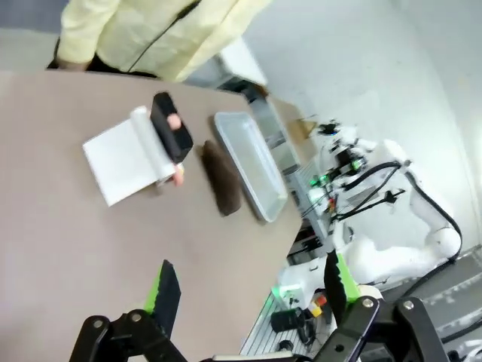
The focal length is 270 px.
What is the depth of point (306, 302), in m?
1.019
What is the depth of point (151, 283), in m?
0.379
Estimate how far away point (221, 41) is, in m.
0.632
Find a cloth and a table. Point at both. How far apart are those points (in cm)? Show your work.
Cloth: at (220, 182), depth ≈ 62.3 cm
Table: at (61, 250), depth ≈ 27.5 cm
Difference across the image ≈ 19.2 cm
Depth difference = 62.3 - 27.5 = 34.8 cm
Straight-line distance = √(difference across the image² + depth difference²) = √(19.2² + 34.8²) = 39.7 cm
